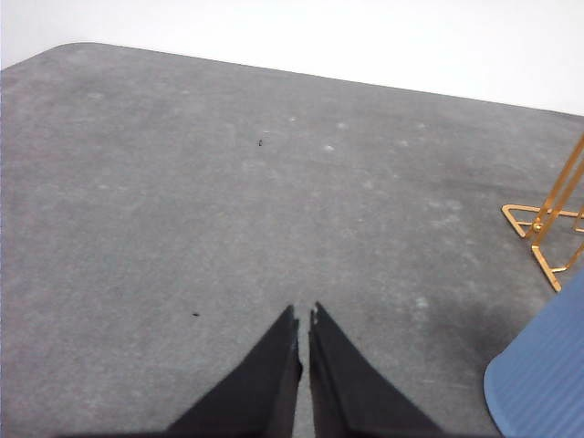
Question: Which sits further from the lens, the point at (17, 231) or the point at (177, 16)?
Answer: the point at (177, 16)

Question: Which sits further from the lens, the point at (344, 16) or the point at (462, 253)?
Answer: the point at (344, 16)

Question: Which sits further from the lens, the point at (501, 83) or the point at (182, 365)?
Answer: the point at (501, 83)

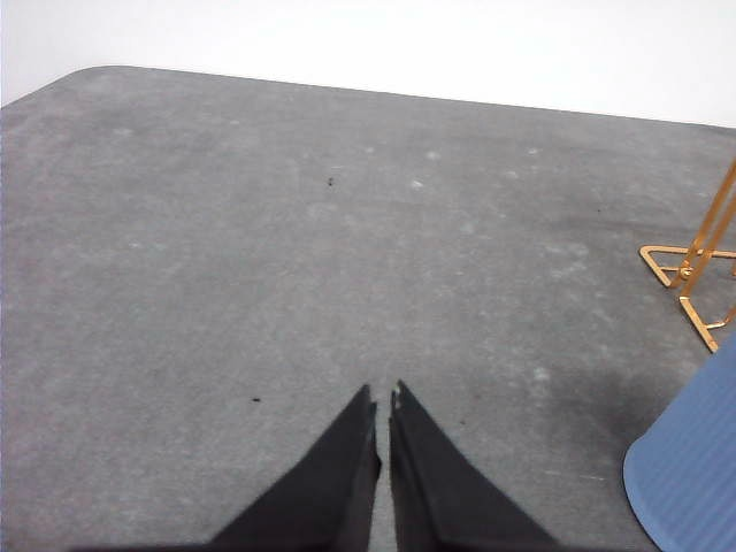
Question: Which sits further from the lens, the point at (558, 338) or the point at (498, 50)?
Answer: the point at (498, 50)

Question: Which sits further from the lens, the point at (326, 453) or the point at (605, 339)?
Answer: the point at (605, 339)

Question: Which sits further from the lens, the point at (414, 228) or the point at (225, 426)?
Answer: the point at (414, 228)

